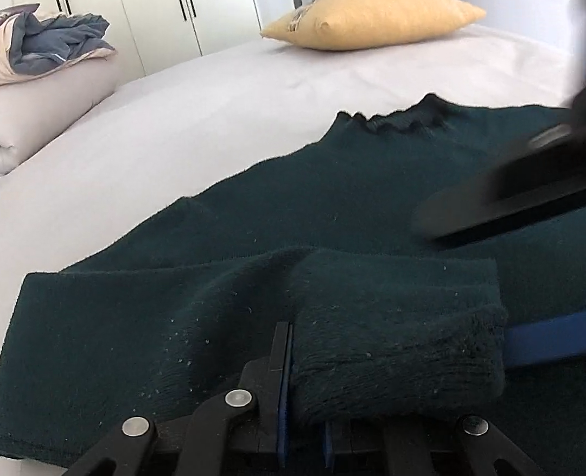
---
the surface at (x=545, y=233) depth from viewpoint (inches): 6
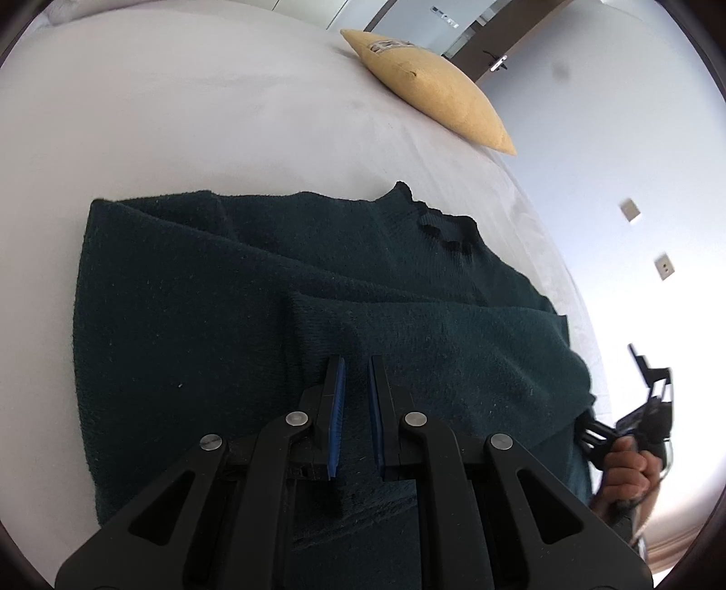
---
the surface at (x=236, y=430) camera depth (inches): 4
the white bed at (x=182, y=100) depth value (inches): 7
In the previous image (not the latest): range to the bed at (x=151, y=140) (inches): 19
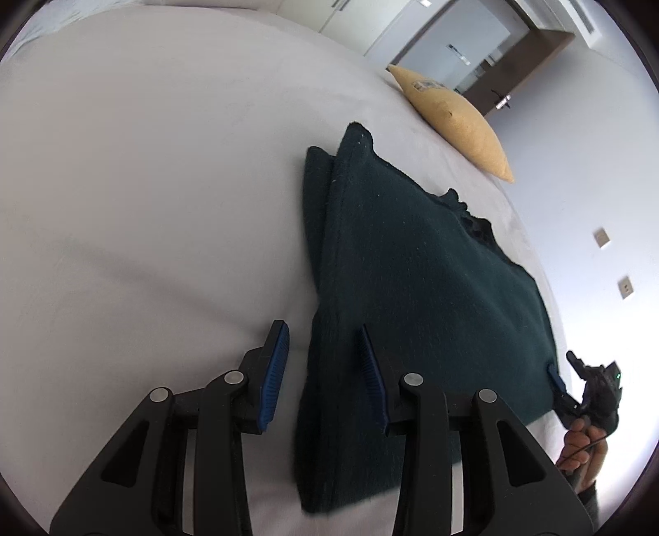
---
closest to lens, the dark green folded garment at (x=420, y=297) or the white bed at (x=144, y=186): white bed
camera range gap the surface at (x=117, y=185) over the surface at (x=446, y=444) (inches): 2
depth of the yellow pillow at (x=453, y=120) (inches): 18
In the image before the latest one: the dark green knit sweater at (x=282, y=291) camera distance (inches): 6
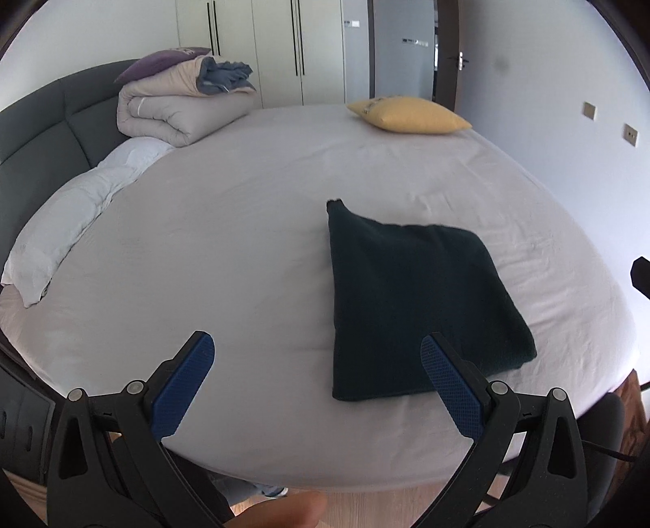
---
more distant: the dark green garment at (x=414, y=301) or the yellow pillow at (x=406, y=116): yellow pillow
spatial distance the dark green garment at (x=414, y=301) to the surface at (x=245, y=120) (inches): 53
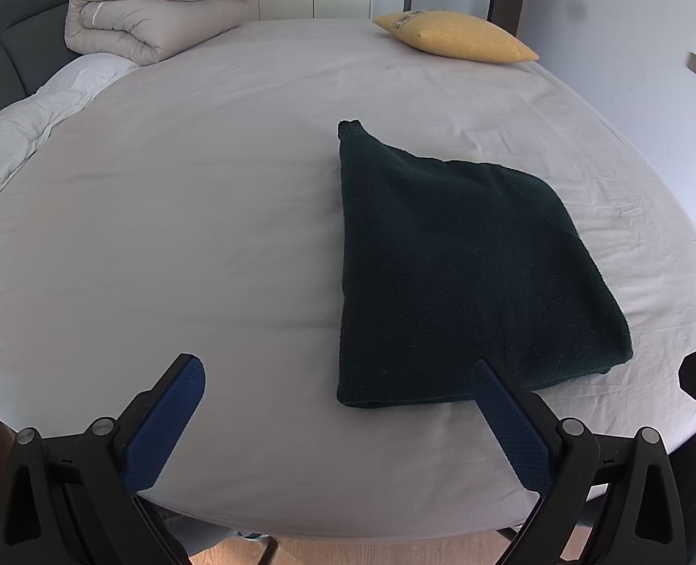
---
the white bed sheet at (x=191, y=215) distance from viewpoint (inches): 12
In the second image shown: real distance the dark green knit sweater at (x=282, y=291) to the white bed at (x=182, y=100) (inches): 8
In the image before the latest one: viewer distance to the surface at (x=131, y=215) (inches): 22
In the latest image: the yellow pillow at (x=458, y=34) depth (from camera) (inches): 24
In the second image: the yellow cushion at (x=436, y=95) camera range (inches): 17
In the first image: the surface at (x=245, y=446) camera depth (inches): 3
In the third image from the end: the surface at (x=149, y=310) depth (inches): 4
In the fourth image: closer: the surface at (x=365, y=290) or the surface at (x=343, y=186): surface at (x=365, y=290)
